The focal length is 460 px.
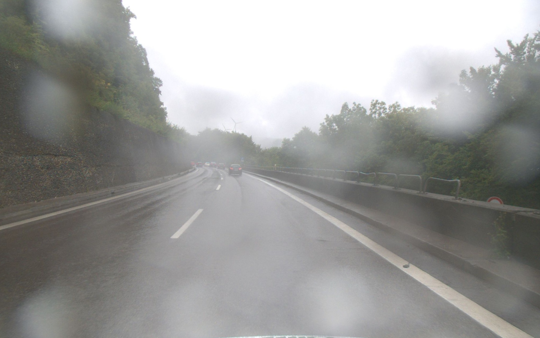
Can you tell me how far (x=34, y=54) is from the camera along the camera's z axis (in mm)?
18118

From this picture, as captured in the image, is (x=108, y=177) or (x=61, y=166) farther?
(x=108, y=177)

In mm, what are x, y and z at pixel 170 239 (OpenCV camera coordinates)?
(-1979, 1344, 9184)

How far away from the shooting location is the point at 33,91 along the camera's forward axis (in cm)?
1734

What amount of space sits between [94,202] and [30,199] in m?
2.70

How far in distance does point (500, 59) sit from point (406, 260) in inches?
1153

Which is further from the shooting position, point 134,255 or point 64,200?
point 64,200

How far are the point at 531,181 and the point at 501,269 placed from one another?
70.6ft

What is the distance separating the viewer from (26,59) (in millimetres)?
17628

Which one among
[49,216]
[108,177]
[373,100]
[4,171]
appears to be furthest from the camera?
[373,100]

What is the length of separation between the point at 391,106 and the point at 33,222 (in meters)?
51.1

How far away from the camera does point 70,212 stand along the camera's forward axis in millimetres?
14158

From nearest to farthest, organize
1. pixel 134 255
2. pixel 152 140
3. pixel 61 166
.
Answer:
pixel 134 255
pixel 61 166
pixel 152 140

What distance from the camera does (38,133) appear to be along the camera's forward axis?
55.0 ft

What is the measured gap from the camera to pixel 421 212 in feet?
35.1

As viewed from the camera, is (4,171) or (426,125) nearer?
(4,171)

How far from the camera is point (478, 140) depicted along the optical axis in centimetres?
2830

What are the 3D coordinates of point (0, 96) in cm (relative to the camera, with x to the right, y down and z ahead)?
(-861, -220, 1470)

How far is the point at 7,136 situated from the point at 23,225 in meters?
4.53

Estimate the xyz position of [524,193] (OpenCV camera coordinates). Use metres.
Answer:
(13.75, 1.25, 24.65)

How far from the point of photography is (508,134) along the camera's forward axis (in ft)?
83.8

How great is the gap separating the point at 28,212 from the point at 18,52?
7210 millimetres

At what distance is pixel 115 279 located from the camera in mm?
5924
